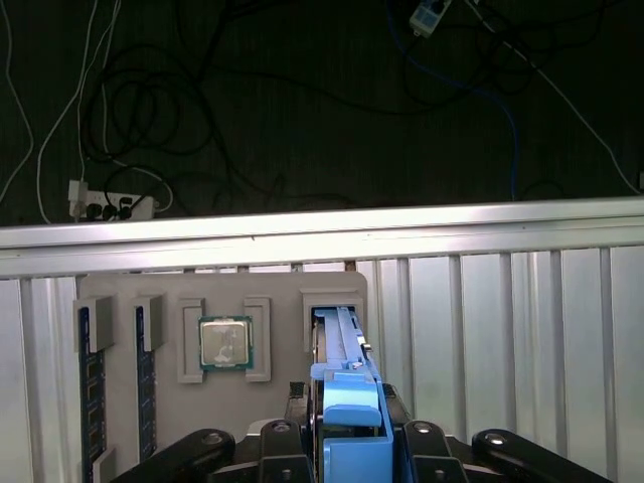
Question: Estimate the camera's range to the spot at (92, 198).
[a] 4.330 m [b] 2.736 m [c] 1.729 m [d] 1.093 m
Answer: d

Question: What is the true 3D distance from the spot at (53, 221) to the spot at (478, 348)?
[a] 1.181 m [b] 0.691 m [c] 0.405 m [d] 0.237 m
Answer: a

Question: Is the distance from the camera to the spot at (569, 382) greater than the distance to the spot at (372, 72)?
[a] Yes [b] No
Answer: b

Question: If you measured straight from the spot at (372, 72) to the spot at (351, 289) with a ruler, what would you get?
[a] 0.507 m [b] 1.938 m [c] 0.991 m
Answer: c

